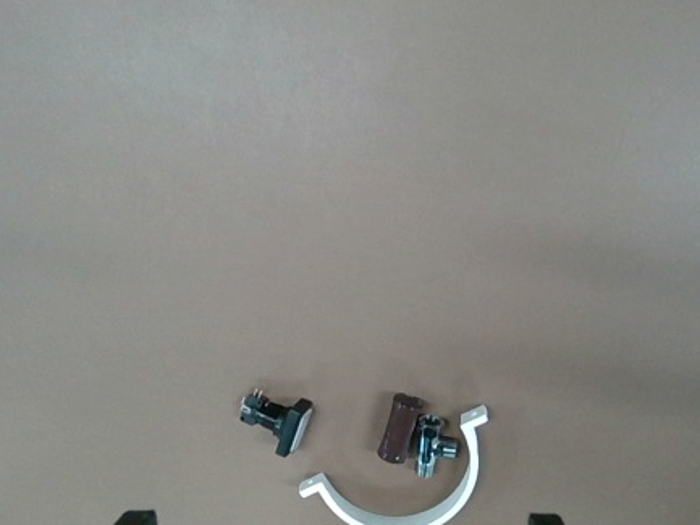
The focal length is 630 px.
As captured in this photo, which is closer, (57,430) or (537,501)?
(537,501)

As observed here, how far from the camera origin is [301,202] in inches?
22.47

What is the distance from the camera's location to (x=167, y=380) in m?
0.616

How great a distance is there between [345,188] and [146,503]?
1.269 ft

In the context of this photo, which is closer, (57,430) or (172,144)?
(172,144)

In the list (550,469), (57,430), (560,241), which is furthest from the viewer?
(57,430)

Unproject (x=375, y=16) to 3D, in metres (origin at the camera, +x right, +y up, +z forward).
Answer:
(0.022, 0.203, 0.536)

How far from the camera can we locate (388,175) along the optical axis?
0.558 meters

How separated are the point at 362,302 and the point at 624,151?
0.867 ft

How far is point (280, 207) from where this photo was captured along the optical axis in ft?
1.882

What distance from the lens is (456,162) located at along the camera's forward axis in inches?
21.64

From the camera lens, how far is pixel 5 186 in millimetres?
598

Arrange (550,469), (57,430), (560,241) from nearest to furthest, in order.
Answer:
(560,241) → (550,469) → (57,430)

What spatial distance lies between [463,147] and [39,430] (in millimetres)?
504

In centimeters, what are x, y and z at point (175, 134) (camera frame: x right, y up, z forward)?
(-15.4, 11.2, 57.3)

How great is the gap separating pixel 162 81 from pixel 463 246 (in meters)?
0.300

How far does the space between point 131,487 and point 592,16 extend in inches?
24.38

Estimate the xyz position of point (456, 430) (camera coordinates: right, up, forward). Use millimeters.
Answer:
(103, -163, 592)

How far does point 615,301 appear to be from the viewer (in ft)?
1.821

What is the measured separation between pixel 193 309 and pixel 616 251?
1.289 ft

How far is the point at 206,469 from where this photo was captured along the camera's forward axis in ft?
2.063

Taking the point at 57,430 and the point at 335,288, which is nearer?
the point at 335,288

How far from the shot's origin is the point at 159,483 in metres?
0.637
